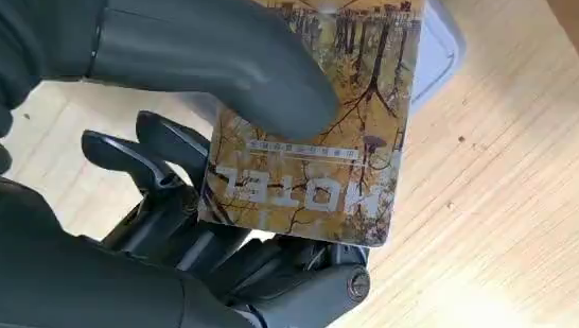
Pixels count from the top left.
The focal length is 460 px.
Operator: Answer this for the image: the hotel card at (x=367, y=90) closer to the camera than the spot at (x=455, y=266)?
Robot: Yes.
